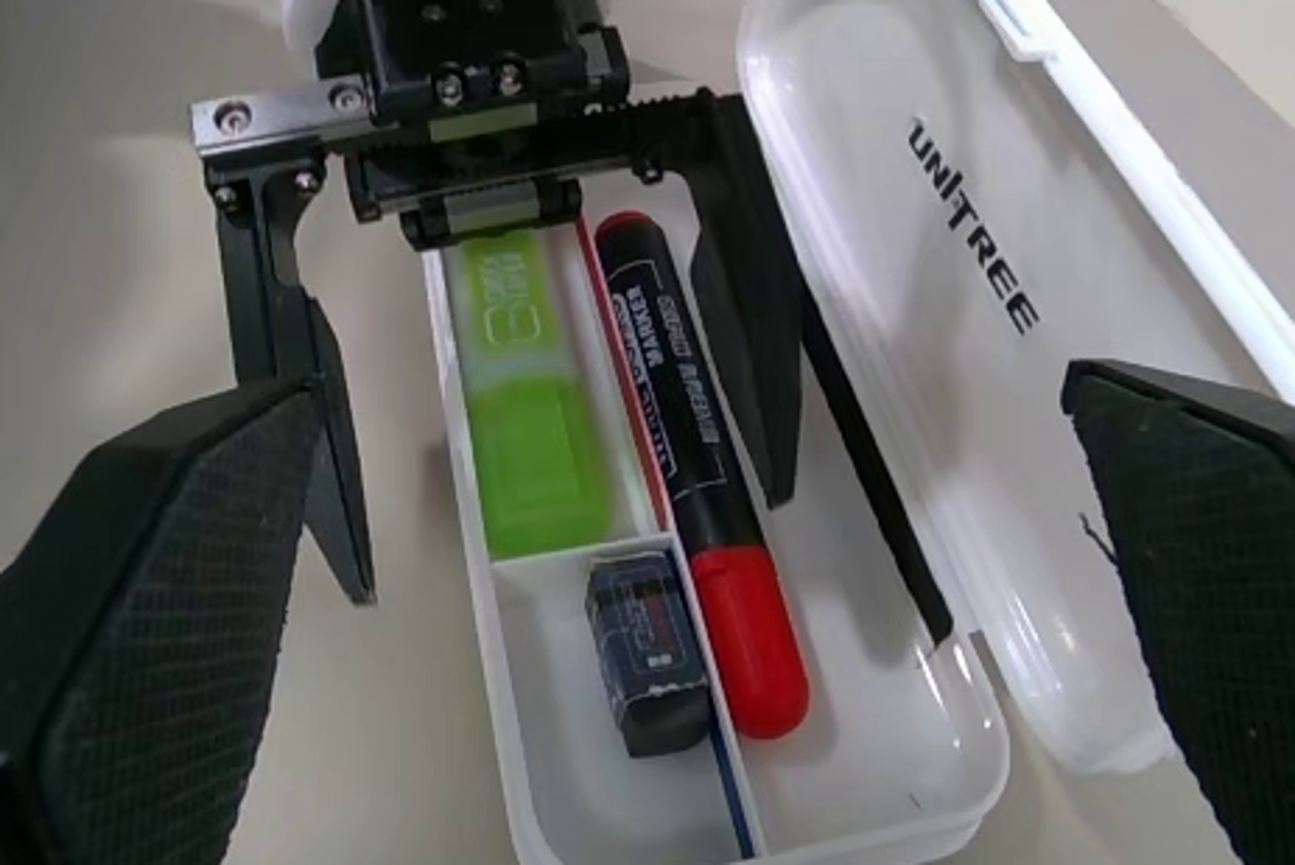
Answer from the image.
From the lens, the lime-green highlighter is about 23 cm away.
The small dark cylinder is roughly 2 cm across.
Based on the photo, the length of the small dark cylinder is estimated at 4 cm.
